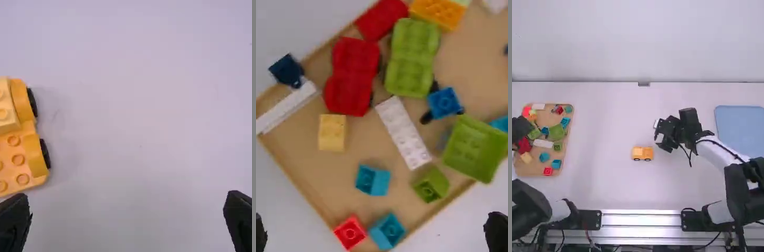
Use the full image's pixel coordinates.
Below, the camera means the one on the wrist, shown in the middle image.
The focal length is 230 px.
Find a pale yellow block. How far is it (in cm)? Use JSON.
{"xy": [333, 132], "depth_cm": 28.8}
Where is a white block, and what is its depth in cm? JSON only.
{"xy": [282, 108], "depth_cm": 26.6}
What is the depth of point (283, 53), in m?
0.310
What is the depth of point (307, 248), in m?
0.314
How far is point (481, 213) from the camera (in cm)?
31.2
